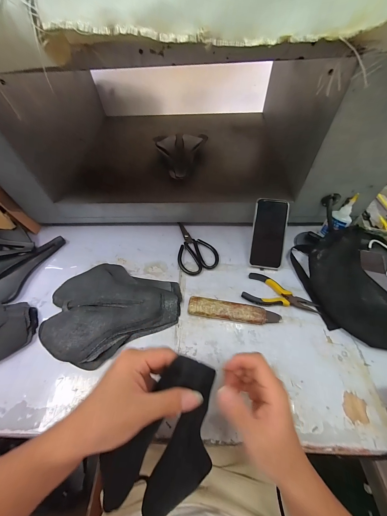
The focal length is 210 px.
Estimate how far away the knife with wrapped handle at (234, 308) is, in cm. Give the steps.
Edge pixels: (188, 305), (281, 319)
Physical size across the line of sight ≈ 19.7 cm
Size in the image = sqrt((281 - 188)^2 + (319 - 305)^2) = 94 px
Distance from the camera = focal length * physical size / size in the image = 210 * 19.7 / 94 = 44.0 cm
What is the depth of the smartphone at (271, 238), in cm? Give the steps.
Edge pixels: (273, 199), (263, 268)
Physical size across the line of sight ≈ 16.6 cm
Size in the image = sqrt((273 - 263)^2 + (268 - 199)^2) = 70 px
Distance from the camera = focal length * physical size / size in the image = 210 * 16.6 / 70 = 49.8 cm
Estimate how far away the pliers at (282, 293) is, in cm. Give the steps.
Edge pixels: (249, 274), (319, 313)
Physical size across the line of sight ≈ 17.5 cm
Size in the image = sqrt((319 - 249)^2 + (313 - 274)^2) = 80 px
Distance from the camera = focal length * physical size / size in the image = 210 * 17.5 / 80 = 45.9 cm
